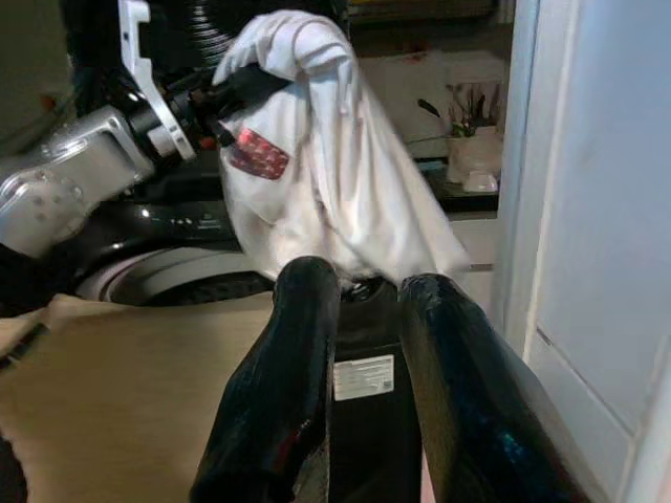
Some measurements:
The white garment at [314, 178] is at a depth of 374 mm.
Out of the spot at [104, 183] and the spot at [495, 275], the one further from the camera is the spot at [495, 275].
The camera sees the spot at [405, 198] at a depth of 372 mm.
